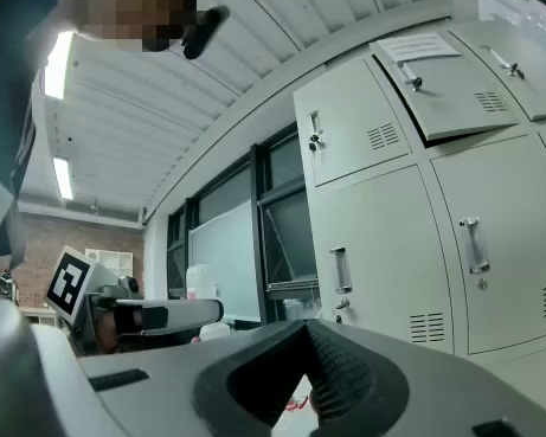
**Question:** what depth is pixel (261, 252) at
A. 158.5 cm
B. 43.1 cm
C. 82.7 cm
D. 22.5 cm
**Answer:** A

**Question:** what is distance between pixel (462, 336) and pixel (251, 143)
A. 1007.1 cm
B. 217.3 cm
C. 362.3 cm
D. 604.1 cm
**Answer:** B

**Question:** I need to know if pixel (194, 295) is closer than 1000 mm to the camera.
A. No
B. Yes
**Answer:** A

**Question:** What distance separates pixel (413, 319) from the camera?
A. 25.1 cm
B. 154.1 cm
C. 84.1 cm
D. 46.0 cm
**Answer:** A

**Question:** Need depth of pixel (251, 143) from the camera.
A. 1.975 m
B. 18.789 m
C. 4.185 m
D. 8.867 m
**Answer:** A

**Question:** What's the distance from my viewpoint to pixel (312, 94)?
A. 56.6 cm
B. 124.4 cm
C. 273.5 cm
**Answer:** A

